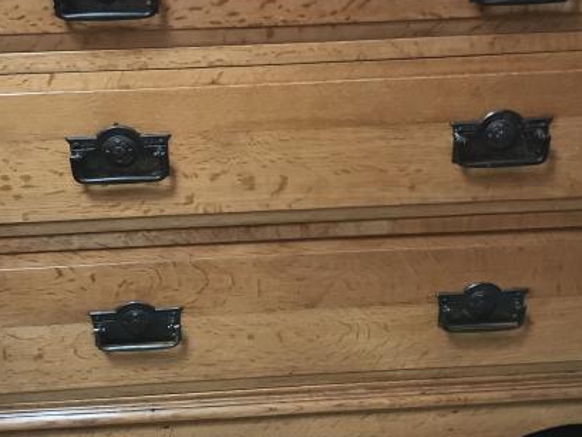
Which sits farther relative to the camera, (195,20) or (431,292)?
(431,292)

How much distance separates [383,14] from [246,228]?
296mm

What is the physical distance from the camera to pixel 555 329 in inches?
45.7

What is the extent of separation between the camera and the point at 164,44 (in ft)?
3.14

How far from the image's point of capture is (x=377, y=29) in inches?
38.0

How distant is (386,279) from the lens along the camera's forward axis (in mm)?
1117

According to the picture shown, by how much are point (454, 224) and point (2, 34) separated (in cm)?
55

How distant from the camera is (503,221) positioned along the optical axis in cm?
109

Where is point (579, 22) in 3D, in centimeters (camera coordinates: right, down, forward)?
(31, -21, 97)

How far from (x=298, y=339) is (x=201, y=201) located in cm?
23

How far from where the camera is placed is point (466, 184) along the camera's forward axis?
1.05 metres

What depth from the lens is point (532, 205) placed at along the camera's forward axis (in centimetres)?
107

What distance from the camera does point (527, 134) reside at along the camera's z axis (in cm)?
102

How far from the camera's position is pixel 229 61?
0.97 metres

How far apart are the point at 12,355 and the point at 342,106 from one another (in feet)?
1.68

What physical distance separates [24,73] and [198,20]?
0.19m

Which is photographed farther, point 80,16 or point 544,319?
point 544,319

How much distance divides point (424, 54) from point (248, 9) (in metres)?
0.20

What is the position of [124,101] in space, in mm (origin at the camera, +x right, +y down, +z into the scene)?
(-180, -127, 982)

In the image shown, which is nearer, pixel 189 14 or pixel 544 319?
pixel 189 14

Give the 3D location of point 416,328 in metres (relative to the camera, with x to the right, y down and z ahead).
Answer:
(0.16, 0.14, 1.15)
